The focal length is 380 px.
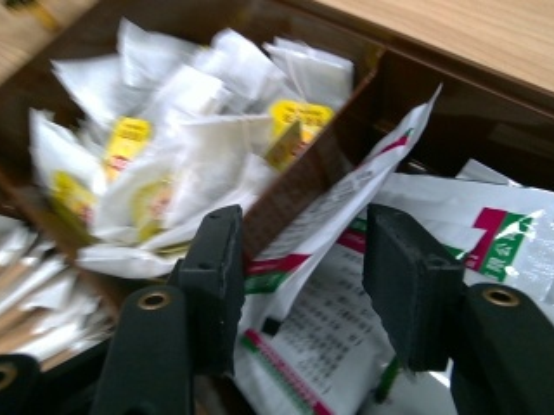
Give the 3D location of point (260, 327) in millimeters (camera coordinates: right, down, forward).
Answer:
(-5, 39, 121)

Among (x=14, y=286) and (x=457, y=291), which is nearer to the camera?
(x=457, y=291)

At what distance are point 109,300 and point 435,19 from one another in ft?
0.705

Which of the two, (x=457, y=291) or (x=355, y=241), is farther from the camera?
(x=355, y=241)

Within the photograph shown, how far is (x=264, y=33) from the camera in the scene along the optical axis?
0.562 feet

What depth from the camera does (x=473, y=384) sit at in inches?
2.44

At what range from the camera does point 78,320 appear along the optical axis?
0.414 ft

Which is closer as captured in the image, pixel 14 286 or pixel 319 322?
pixel 319 322

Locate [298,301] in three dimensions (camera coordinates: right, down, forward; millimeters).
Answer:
(7, 31, 123)

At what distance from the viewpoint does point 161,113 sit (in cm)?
14.8

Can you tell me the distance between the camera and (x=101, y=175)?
0.151 metres

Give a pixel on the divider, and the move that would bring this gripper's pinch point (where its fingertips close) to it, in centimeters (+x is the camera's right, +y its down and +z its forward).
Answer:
[295,185], offset (-0.1, -1.4, 2.0)

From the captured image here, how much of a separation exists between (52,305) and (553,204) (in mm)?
165

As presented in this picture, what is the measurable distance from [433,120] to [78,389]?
0.135 m

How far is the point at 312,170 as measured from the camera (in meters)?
0.136

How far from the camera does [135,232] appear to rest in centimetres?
13.6

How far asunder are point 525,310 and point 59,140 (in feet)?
0.552

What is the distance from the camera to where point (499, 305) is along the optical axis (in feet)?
0.203
